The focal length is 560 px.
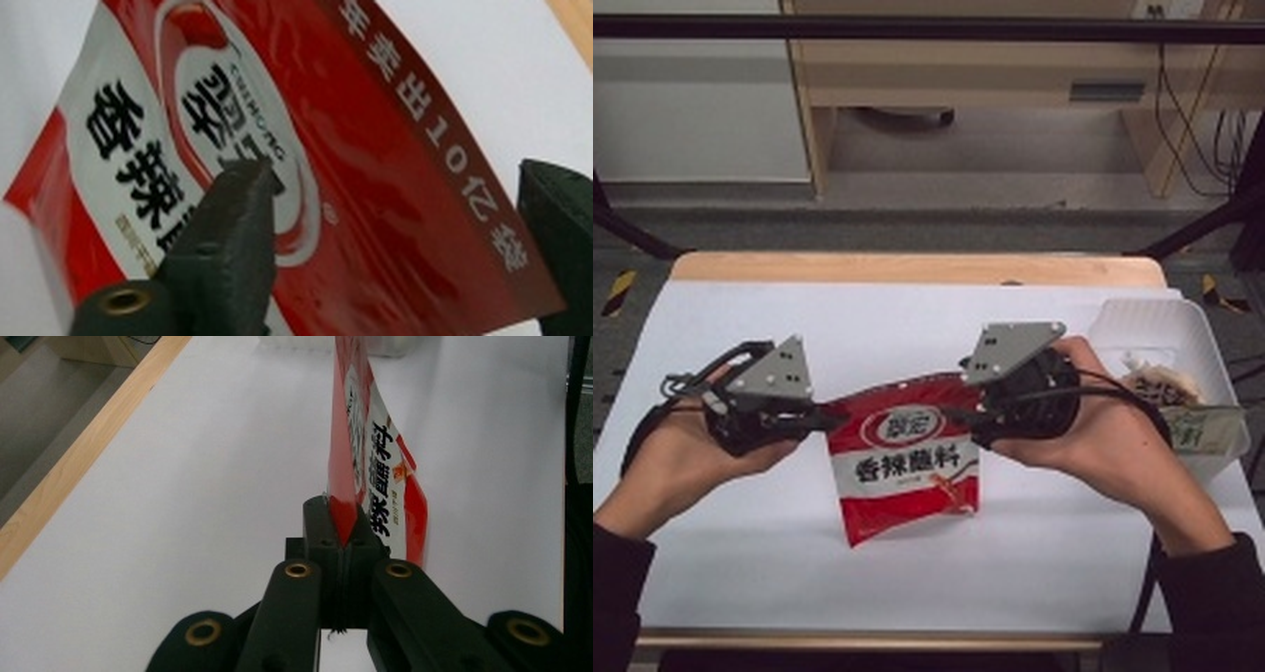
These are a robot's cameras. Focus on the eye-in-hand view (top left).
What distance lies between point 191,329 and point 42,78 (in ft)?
0.912

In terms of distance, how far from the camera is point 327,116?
0.414ft

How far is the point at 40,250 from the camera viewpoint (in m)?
0.271

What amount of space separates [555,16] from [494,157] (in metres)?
0.168

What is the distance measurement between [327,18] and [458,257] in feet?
0.184

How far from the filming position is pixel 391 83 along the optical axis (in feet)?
0.358

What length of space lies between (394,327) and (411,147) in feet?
0.150

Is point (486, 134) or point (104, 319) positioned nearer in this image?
point (104, 319)

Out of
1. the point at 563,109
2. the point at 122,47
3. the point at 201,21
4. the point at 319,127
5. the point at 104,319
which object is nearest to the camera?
the point at 104,319

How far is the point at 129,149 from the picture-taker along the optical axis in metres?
0.201

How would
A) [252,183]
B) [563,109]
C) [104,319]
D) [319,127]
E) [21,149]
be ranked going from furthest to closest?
[563,109] > [21,149] > [319,127] > [252,183] > [104,319]

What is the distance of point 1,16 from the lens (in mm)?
326

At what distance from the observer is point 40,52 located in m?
0.320

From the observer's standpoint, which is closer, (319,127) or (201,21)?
(319,127)

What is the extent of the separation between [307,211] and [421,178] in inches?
1.56

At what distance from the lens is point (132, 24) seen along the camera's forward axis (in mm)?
179

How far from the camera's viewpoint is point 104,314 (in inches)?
2.60

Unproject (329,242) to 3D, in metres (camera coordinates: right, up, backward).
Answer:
(0.009, -0.018, -0.139)

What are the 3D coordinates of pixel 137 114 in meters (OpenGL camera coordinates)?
(-0.053, 0.018, -0.193)

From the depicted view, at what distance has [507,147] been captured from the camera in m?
0.368

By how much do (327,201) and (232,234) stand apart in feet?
0.197

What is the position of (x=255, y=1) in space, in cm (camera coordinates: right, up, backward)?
(-0.9, 3.9, -13.3)

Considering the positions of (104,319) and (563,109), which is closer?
(104,319)
